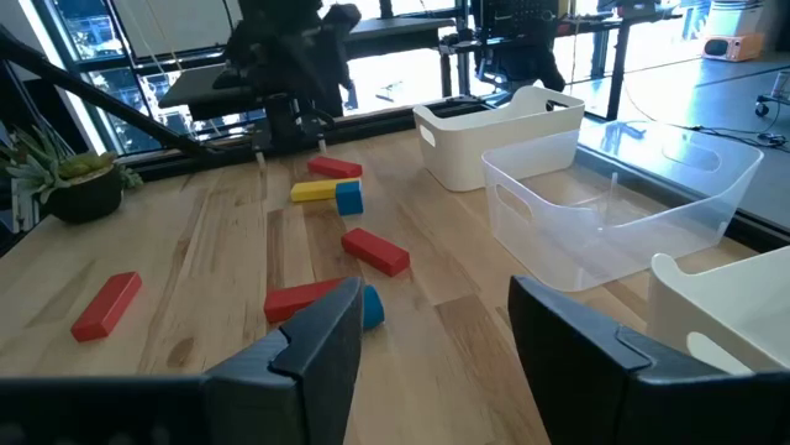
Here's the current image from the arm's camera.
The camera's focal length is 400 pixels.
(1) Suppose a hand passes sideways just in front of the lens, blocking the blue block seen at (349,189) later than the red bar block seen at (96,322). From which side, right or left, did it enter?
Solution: Left
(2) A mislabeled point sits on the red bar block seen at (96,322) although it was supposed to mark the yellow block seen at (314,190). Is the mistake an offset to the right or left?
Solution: Left
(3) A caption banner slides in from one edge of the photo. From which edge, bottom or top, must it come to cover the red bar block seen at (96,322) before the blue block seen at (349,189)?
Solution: Bottom
